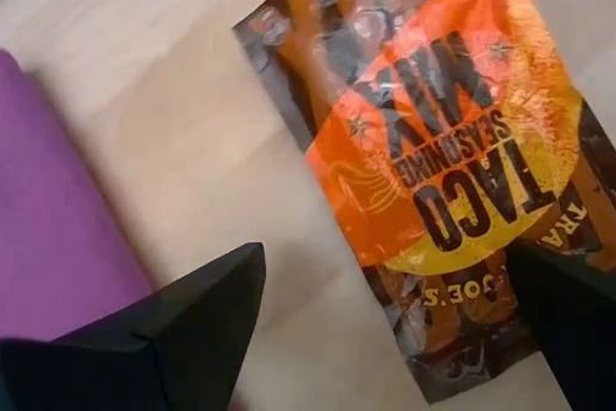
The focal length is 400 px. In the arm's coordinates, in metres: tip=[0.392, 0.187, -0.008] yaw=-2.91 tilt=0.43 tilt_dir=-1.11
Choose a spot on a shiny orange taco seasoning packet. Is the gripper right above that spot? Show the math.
Shiny orange taco seasoning packet: pixel (465, 169)
Spot straight below the gripper: (383, 264)
Offset right in the picture ≈ 0.021 m
Offset up in the picture ≈ 0.026 m
Picture right, in the arm's axes = (cos(yaw), sin(yaw)) = (cos(-2.91), sin(-2.91)) = (-0.973, -0.230)
Picture up, in the arm's axes = (-sin(yaw), cos(yaw)) = (0.230, -0.973)
Move = offset right × picture right + offset up × picture up = 0.021 × (-0.973, -0.230) + 0.026 × (0.230, -0.973) = (-0.014, -0.030) m
New position = tip + move = (0.392, 0.187) + (-0.014, -0.030) = (0.378, 0.157) m
Length of the move = √((-0.014)² + (-0.030)²) = 0.033 m
Lined up (within 0.02 m)? 0.033 ≥ 0.02, so no
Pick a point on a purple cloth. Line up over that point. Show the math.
Purple cloth: pixel (28, 204)
Spot straight below the gripper: (383, 264)
Offset right in the picture ≈ -0.097 m
Offset up in the picture ≈ 0.017 m
Picture right, in the arm's axes = (cos(yaw), sin(yaw)) = (cos(-2.91), sin(-2.91)) = (-0.973, -0.230)
Picture up, in the arm's axes = (-sin(yaw), cos(yaw)) = (0.230, -0.973)
Move = offset right × picture right + offset up × picture up = -0.097 × (-0.973, -0.230) + 0.017 × (0.230, -0.973) = (0.098, 0.006) m
New position = tip + move = (0.392, 0.187) + (0.098, 0.006) = (0.490, 0.193) m
Length of the move = √(0.098² + 0.006²) = 0.098 m
Lined up already (within 0.02 m)? 0.098 ≥ 0.02, so no
